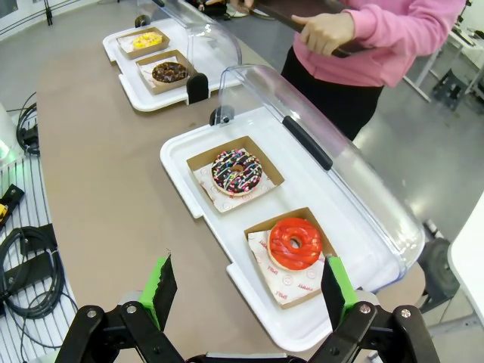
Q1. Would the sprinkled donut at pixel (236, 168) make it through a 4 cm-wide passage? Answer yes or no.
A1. no

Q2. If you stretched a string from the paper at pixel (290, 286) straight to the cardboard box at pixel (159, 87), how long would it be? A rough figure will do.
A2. approx. 53 cm

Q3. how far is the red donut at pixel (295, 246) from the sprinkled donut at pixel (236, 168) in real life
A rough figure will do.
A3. approx. 18 cm

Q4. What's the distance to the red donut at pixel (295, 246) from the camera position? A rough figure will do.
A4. approx. 46 cm

